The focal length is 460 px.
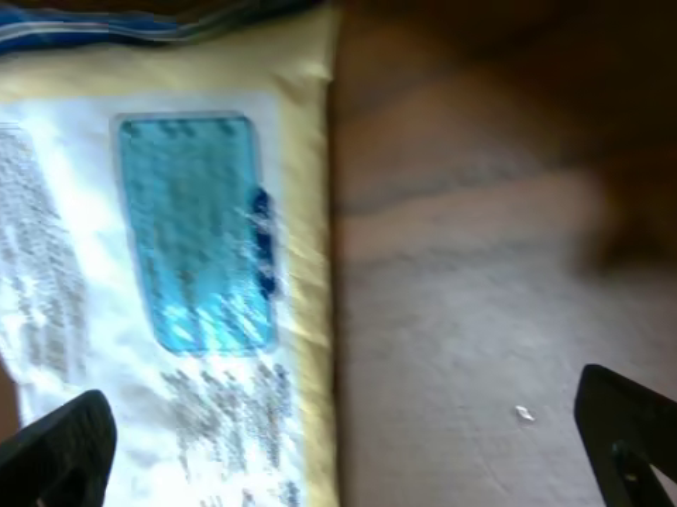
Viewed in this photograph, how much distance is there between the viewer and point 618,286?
0.363 ft

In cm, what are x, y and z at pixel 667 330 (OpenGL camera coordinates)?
(7.9, -1.9, -11.1)

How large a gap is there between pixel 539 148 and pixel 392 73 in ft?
0.124

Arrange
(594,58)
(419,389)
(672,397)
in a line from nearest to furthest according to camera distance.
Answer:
1. (594,58)
2. (672,397)
3. (419,389)

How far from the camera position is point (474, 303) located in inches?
4.92

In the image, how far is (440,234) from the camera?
0.120 m

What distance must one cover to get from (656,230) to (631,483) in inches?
2.16

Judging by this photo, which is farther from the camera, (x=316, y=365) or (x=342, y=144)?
(x=316, y=365)

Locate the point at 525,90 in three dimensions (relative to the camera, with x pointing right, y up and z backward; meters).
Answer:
(0.041, 0.036, -0.100)

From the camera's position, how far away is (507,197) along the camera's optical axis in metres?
0.111

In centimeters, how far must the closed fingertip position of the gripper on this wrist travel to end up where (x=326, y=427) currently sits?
7.2

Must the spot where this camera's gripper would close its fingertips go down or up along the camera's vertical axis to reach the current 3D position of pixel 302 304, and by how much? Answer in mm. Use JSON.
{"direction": "up", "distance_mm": 18}

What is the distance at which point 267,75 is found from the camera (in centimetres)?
11.7

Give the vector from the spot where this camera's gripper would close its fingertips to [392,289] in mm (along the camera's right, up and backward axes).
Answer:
(17, 24, -37)

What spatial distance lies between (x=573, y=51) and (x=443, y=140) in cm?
3.2

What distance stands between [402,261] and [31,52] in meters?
0.132

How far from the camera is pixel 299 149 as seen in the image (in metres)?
0.123

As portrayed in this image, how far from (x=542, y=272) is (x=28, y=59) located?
0.164 meters

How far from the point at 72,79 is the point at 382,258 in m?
0.108

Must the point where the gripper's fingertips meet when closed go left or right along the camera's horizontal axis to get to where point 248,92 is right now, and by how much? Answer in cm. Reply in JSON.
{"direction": "left", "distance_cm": 2.2}

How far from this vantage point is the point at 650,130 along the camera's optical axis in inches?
3.76

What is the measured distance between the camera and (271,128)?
0.401ft

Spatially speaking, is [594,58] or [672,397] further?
[672,397]

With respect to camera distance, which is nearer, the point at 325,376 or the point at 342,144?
the point at 342,144

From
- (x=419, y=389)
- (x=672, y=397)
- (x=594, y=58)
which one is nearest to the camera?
(x=594, y=58)

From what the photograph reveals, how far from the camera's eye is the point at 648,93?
0.093 m

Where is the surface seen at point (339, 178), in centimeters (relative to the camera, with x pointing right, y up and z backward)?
(0.0, 2.0, -12.3)
